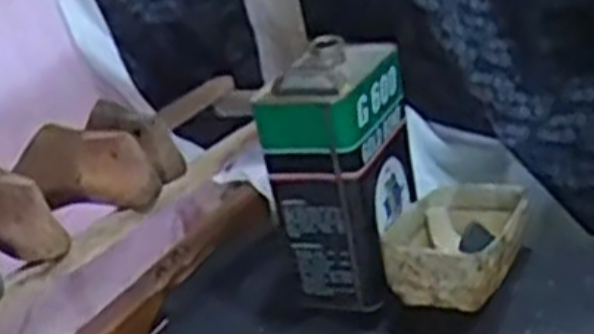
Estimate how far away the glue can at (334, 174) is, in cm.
105.0
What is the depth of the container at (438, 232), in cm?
105.5
